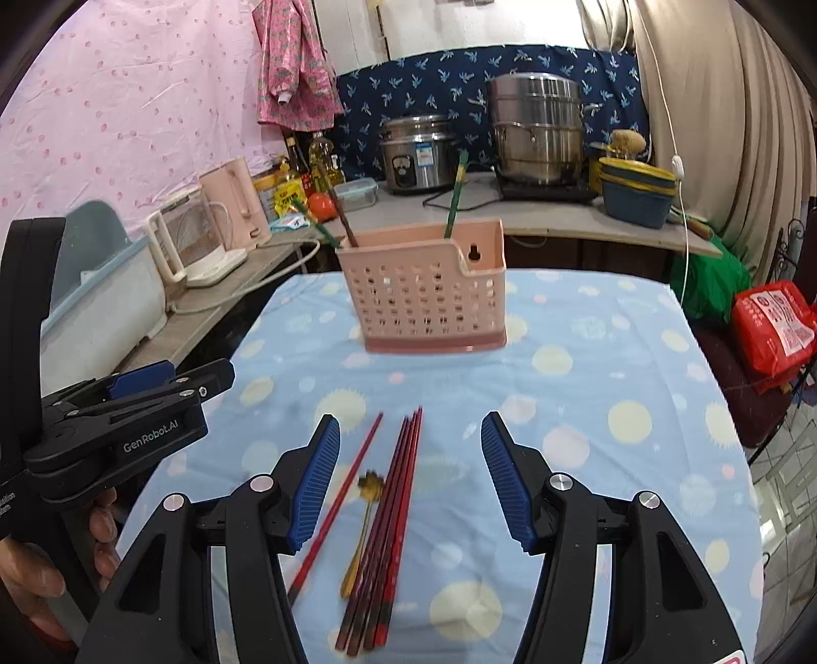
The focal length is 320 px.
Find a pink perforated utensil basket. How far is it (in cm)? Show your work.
Position in the image: (424, 291)
Endpoints: (351, 295), (504, 282)
Apparent size = √((504 - 351)² + (295 - 282)²) = 154 px
Physical size ≈ 18.0 cm
Distance from the camera = focal length · physical size / apparent size = 320 · 18.0 / 154 = 37.4 cm
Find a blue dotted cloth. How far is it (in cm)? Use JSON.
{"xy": [600, 379], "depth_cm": 31.4}
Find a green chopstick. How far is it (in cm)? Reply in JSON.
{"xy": [449, 227], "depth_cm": 35.1}
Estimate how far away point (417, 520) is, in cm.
23.8
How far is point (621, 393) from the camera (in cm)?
29.1
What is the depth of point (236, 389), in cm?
40.7
